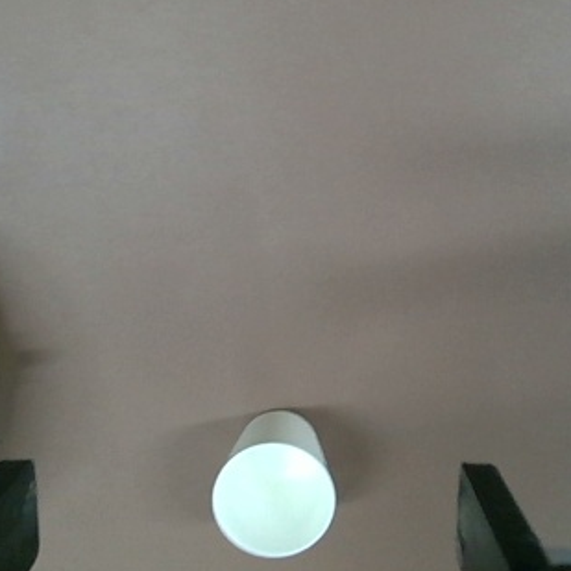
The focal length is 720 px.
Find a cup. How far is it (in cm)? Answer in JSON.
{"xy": [274, 483], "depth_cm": 44.7}
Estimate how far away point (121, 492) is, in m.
0.54
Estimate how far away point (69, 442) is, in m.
0.54
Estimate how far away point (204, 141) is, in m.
0.51
